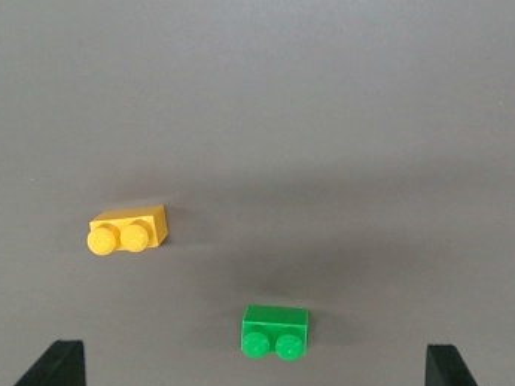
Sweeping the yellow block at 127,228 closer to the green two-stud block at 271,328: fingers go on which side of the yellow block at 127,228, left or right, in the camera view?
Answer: left
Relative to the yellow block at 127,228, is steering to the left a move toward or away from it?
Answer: toward
